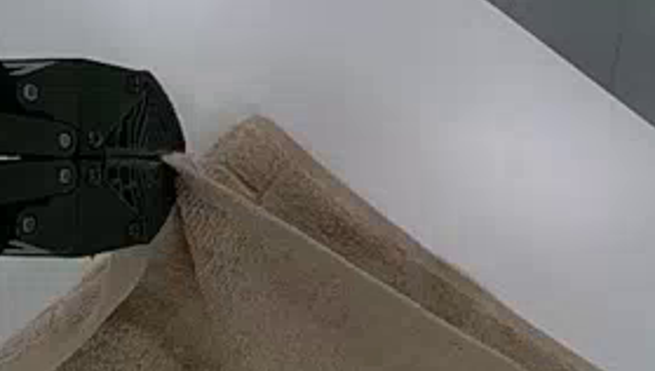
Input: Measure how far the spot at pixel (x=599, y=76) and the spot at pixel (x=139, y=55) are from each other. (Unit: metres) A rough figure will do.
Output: 1.66 metres
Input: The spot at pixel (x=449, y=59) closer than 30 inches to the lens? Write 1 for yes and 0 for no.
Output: 1
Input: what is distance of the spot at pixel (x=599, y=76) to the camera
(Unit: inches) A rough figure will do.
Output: 63 inches
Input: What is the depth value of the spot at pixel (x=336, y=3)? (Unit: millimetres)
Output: 336 millimetres
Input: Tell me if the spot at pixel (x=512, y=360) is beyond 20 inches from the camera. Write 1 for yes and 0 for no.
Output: 0
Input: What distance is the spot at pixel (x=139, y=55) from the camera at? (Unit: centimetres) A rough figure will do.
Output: 28 centimetres
